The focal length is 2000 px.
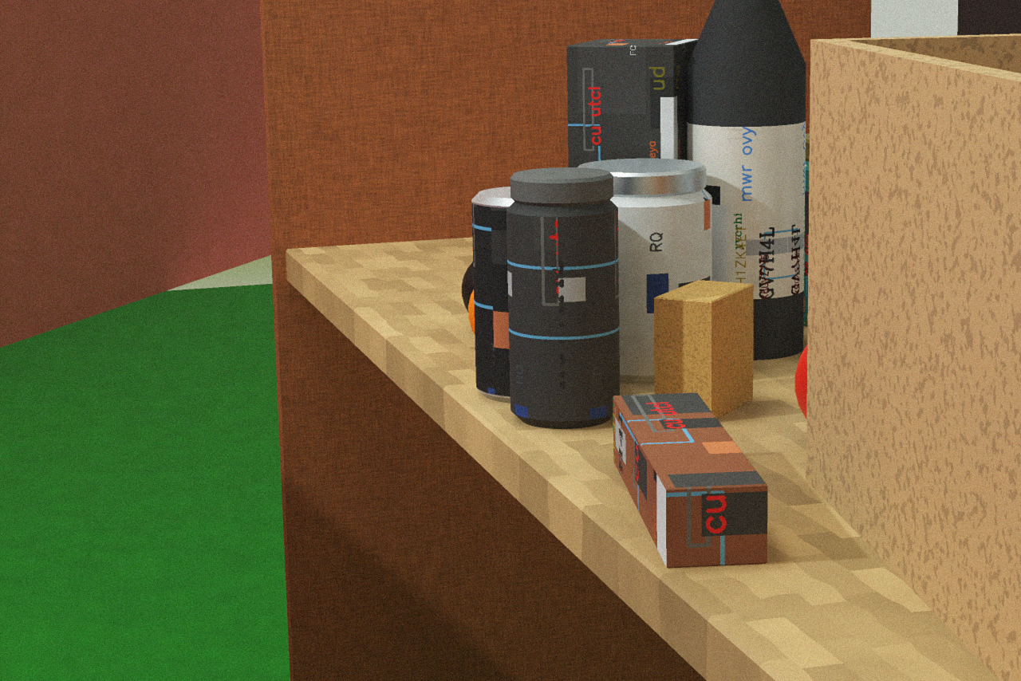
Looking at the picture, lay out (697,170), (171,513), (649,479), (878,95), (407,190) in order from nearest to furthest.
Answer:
1. (878,95)
2. (649,479)
3. (697,170)
4. (407,190)
5. (171,513)

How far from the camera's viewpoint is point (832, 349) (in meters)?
0.950

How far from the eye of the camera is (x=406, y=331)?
140.4 cm

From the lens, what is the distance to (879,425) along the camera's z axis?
34.59 inches

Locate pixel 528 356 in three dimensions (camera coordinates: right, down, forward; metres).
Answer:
(0.010, 0.009, 1.116)

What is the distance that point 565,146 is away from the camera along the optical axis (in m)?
1.833

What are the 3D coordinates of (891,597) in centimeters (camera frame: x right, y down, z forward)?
(15.8, 10.7, 83.3)

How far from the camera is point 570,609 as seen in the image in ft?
6.306

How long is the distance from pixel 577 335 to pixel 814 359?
0.549 feet

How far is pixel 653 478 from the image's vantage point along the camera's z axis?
0.904 meters

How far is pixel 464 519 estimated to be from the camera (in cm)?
187.5

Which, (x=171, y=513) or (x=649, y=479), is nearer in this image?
(x=649, y=479)

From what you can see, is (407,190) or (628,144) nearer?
(628,144)

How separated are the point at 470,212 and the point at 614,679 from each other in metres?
0.484

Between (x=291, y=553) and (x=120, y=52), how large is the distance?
3.723 meters

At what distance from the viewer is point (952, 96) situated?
764 millimetres

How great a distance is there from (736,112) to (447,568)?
744 mm
